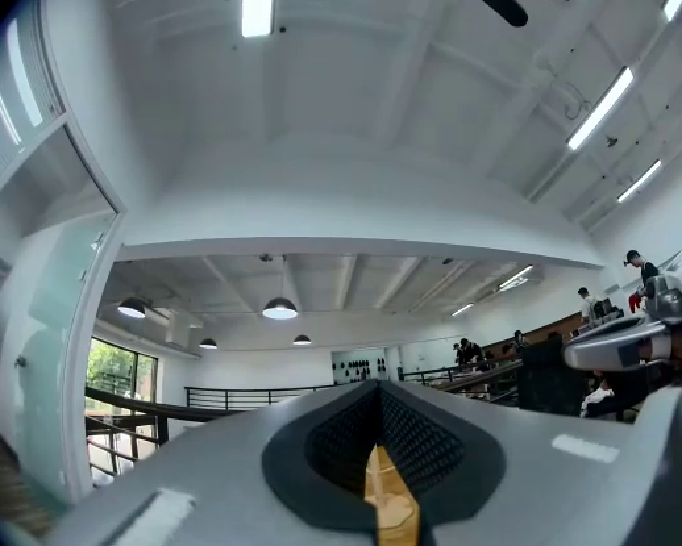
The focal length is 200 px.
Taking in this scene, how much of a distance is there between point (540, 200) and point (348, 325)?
6.578m

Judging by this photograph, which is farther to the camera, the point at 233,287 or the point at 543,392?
the point at 233,287

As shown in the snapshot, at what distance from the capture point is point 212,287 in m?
4.786

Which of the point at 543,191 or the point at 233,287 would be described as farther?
the point at 233,287

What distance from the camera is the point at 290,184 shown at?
183.0 cm

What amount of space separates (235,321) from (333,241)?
256.14 inches

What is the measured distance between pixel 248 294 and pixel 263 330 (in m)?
1.837

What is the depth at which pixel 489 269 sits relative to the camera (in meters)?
4.746

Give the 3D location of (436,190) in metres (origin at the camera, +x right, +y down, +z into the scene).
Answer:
(1.082, -0.994, 2.063)

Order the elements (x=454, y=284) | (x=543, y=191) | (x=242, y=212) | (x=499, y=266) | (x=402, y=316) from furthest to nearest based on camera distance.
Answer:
(x=402, y=316)
(x=454, y=284)
(x=499, y=266)
(x=543, y=191)
(x=242, y=212)

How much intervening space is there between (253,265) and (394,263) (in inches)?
129.98

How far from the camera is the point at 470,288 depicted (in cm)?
577.0

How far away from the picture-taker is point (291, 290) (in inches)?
207.60

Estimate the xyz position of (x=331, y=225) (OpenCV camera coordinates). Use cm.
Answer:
(-8.3, -38.1, 159.3)

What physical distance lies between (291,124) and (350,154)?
2.622ft

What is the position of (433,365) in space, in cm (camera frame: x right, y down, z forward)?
(334.2, 341.5, 630.3)

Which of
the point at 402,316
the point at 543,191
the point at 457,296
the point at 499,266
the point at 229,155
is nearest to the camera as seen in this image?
the point at 229,155

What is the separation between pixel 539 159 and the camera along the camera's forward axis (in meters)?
2.036

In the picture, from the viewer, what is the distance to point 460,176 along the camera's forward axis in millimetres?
2322

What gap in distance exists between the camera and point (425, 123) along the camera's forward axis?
6.566ft

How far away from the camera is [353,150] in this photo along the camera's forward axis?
7.240 feet

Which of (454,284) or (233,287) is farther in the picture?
(454,284)

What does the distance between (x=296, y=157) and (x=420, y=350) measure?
6885mm
